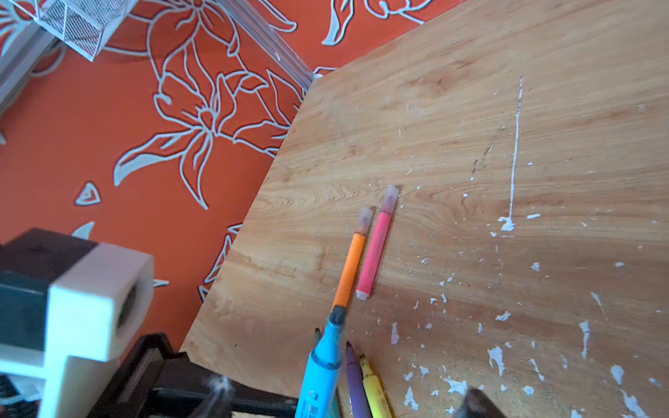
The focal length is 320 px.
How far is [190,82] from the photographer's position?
0.699 meters

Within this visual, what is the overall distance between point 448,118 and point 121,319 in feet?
1.257

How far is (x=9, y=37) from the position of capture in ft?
1.755

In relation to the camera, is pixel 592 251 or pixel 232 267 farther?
pixel 232 267

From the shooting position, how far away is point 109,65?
61.3 centimetres

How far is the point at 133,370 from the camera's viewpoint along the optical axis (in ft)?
0.576

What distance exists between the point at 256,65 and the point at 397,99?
431 mm

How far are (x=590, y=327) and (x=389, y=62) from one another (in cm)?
51.0

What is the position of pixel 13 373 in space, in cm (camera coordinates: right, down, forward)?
(-11.3, 5.5, 11.6)

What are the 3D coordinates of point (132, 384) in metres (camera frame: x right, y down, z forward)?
(-0.104, 0.085, 0.167)

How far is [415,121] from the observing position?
1.474ft

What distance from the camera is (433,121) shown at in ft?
1.377

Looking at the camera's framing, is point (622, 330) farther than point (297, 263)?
No

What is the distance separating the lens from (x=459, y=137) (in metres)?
0.372

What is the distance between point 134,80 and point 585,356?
0.764m

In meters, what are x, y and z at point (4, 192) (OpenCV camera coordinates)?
(-0.515, -0.023, 0.525)

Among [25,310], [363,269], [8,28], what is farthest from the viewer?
[8,28]

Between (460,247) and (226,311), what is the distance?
429 millimetres

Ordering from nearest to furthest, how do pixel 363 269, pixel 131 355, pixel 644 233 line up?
pixel 131 355 → pixel 644 233 → pixel 363 269

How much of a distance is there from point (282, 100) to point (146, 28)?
1.002 feet

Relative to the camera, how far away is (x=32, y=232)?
12.8 centimetres

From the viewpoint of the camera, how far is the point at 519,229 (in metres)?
0.269

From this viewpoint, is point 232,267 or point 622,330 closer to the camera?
point 622,330
